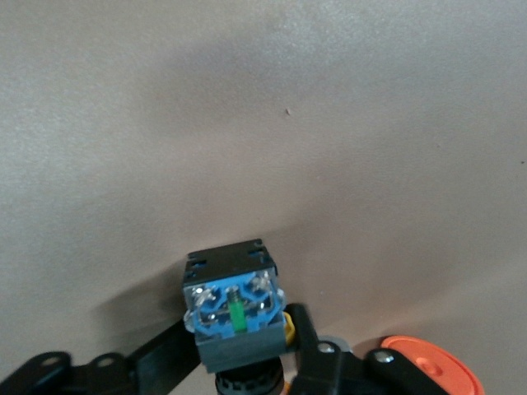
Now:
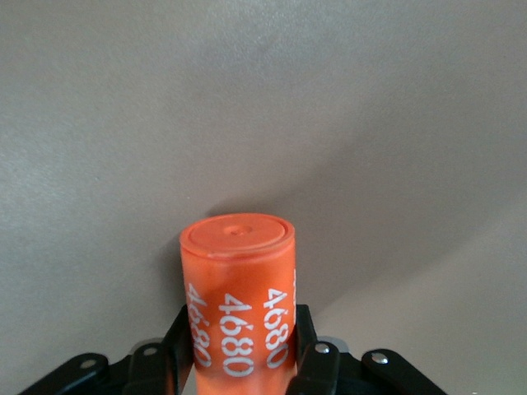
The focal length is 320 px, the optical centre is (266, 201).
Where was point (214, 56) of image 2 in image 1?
[445, 214]
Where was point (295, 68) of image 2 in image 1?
[496, 232]
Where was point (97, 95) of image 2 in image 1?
[351, 230]
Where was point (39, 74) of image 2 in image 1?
[317, 207]
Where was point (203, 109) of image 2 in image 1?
[422, 253]
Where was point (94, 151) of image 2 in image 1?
[331, 273]
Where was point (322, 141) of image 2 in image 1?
[493, 290]
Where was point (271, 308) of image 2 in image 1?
out of view
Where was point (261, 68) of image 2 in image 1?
[473, 228]
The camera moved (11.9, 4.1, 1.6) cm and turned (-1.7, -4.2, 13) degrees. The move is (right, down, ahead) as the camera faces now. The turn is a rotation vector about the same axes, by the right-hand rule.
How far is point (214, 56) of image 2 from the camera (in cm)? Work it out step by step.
Match in image 1: (445, 214)
Lens distortion: small
Without the rotation = (445, 214) rotated by (1.7, 4.2, -13) degrees = (474, 160)
Shift in x = 474 - 214 = 260 px
Pixels from centre = 474 - 266 = 208 px
Depth = (focal length × move right - pixels from centre × move ahead) / shift = (320 × 11.9 - 208 × 1.6) / 260 = (3808 - 332.8) / 260 = 3475.2 / 260 = 13.4 cm
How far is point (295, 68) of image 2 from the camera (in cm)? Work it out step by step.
Match in image 1: (496, 232)
Lens distortion: small
Without the rotation = (496, 232) rotated by (1.7, 4.2, -13) degrees = (534, 166)
Shift in x = 534 - 295 = 239 px
Pixels from centre = 534 - 266 = 268 px
Depth = (focal length × move right - pixels from centre × move ahead) / shift = (320 × 11.9 - 268 × 1.6) / 239 = (3808 - 428.8) / 239 = 3379.2 / 239 = 14.1 cm
